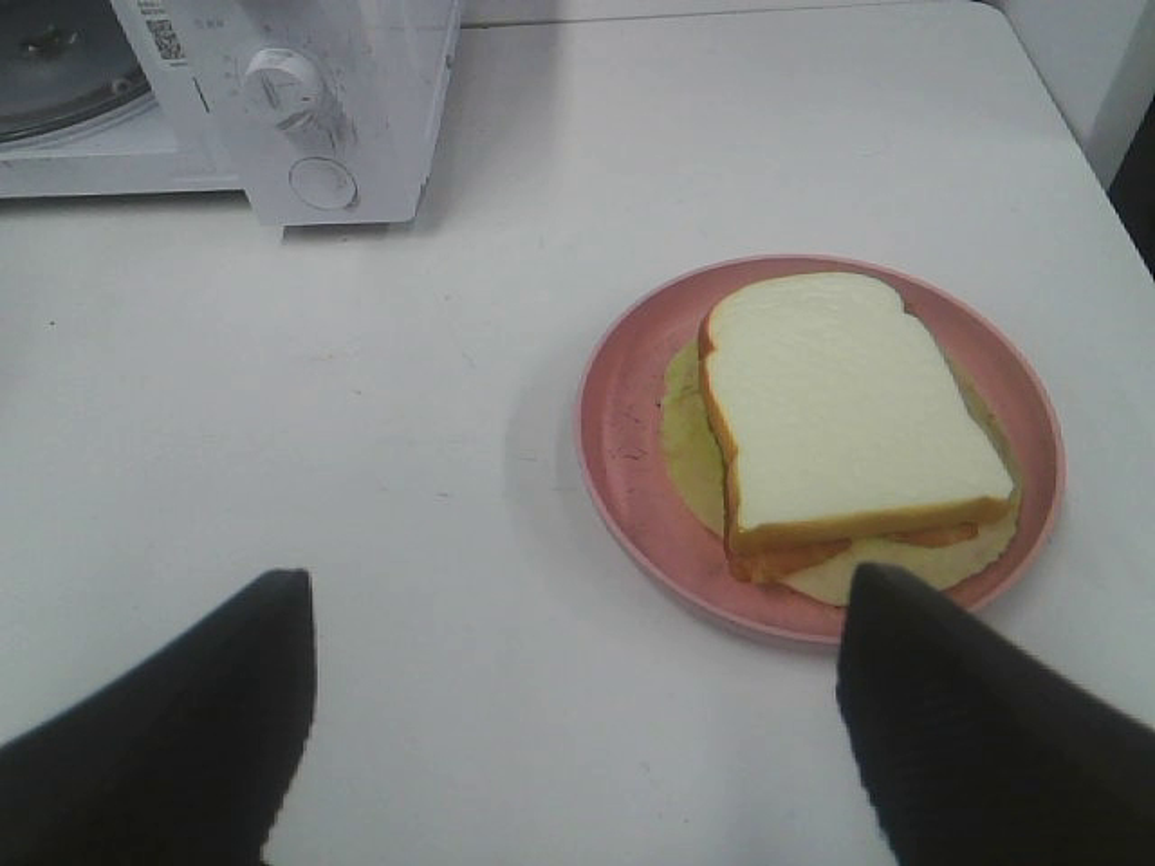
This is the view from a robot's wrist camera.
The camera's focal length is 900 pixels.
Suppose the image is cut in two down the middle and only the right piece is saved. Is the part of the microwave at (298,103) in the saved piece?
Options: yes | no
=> no
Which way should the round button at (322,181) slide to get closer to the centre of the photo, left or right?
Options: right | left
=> right
